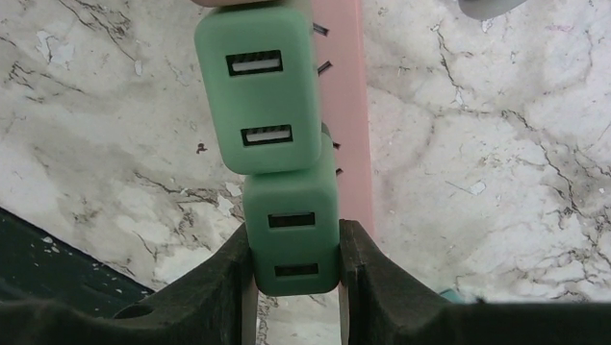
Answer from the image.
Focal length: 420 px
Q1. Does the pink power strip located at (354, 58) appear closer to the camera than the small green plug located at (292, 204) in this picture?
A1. No

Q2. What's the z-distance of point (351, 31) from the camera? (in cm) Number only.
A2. 13.4

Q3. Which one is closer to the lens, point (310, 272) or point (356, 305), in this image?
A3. point (356, 305)

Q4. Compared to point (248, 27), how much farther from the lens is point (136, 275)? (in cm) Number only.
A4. 13.6

